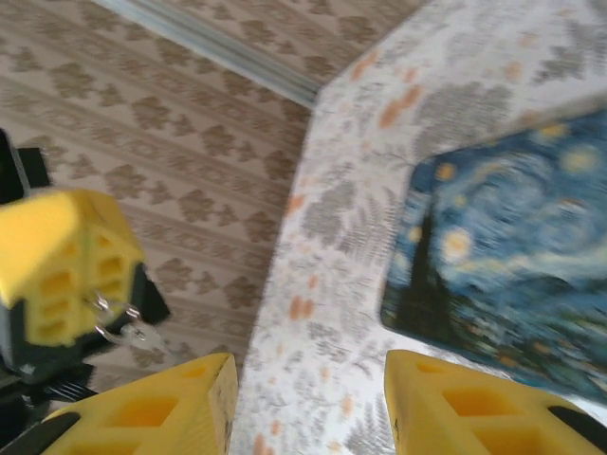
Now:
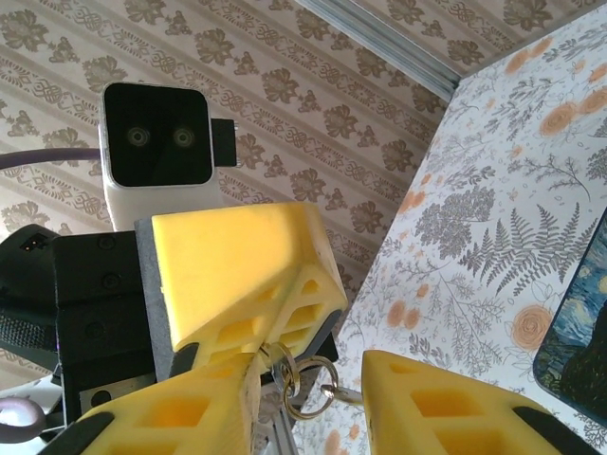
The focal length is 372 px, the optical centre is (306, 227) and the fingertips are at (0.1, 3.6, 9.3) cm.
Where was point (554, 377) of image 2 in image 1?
[393, 318]
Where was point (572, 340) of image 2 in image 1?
[400, 285]
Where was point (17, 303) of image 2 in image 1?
out of view
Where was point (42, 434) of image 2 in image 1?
out of view
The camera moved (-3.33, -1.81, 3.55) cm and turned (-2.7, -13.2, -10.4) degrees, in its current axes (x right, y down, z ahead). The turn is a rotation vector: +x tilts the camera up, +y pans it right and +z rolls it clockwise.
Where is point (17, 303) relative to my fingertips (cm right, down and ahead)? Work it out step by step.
In image 1: out of view, so can't triangulate
Estimated depth ≈ 17.6 cm
Right of the camera ≈ -13.9 cm
Down from the camera ≈ 3.7 cm
From the fingertips = (right, down, depth) − fingertips = (-13.9, 3.7, 17.6) − (0.1, 3.6, 9.3) = (-14.0, 0.1, 8.3) cm
Would the fingertips close on that exact spot? no
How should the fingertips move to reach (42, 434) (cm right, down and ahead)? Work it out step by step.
In image 1: out of view, so can't triangulate
Estimated depth ≈ 23.4 cm
Right of the camera ≈ -16.9 cm
Down from the camera ≈ 13.2 cm
From the fingertips = (right, down, depth) − fingertips = (-16.9, 13.2, 23.4) − (0.1, 3.6, 9.3) = (-17.0, 9.6, 14.1) cm
Would the fingertips close on that exact spot? no
